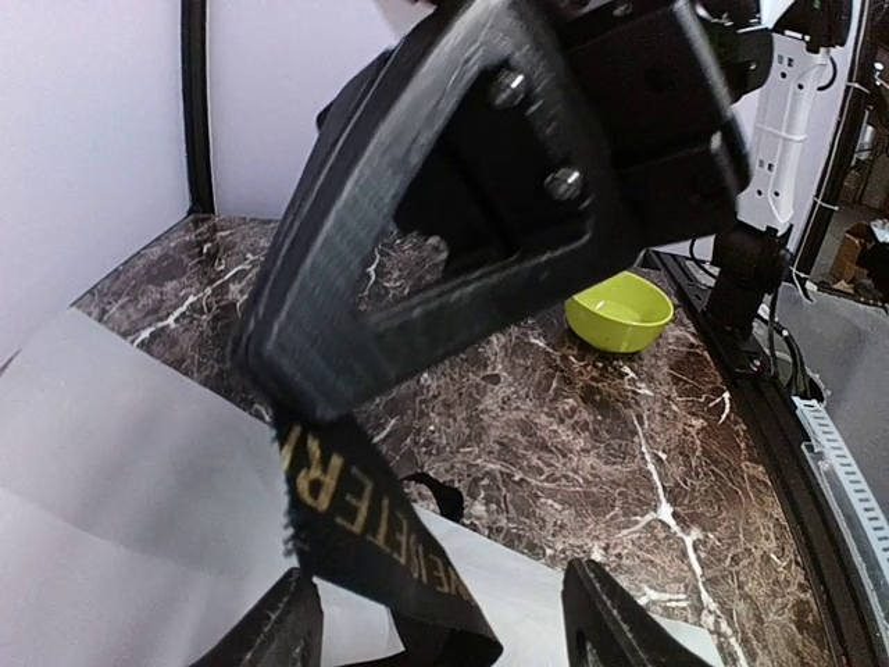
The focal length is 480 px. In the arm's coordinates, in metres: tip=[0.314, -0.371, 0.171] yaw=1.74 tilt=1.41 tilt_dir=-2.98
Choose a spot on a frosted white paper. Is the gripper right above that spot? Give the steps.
Frosted white paper: pixel (125, 487)
Where the gripper would land: below the picture
Error right in the picture ≈ -0.117 m
Error up in the picture ≈ 0.045 m
Picture right, in the arm's axes = (cos(yaw), sin(yaw)) = (cos(1.74), sin(1.74)) = (-0.168, 0.986)
Picture up, in the arm's axes = (-sin(yaw), cos(yaw)) = (-0.986, -0.168)
Move = error right · picture right + error up · picture up = -0.117 · (-0.168, 0.986) + 0.045 · (-0.986, -0.168) = (-0.025, -0.123) m
Target = tip + move = (0.314, -0.371) + (-0.025, -0.123) = (0.289, -0.494) m
Length of the move = √((-0.025)² + (-0.123)²) = 0.126 m
Lined up (within 0.02 m)? 0.126 ≥ 0.02, so no
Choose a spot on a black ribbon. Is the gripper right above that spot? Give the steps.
Black ribbon: pixel (363, 516)
Where the gripper would land: below the picture
Error right in the picture ≈ -0.015 m
Error up in the picture ≈ -0.005 m, ignoring height (the point only appears above the landing spot because of the viewpoint)
Picture right, in the arm's axes = (cos(yaw), sin(yaw)) = (cos(1.74), sin(1.74)) = (-0.168, 0.986)
Picture up, in the arm's axes = (-sin(yaw), cos(yaw)) = (-0.986, -0.168)
Move = error right · picture right + error up · picture up = -0.015 · (-0.168, 0.986) + (-0.005) · (-0.986, -0.168) = (0.007, -0.014) m
Target = tip + move = (0.314, -0.371) + (0.007, -0.014) = (0.321, -0.385) m
Length of the move = √(0.007² + (-0.014)²) = 0.016 m
Lined up (within 0.02 m)? 0.016 < 0.02, so yes
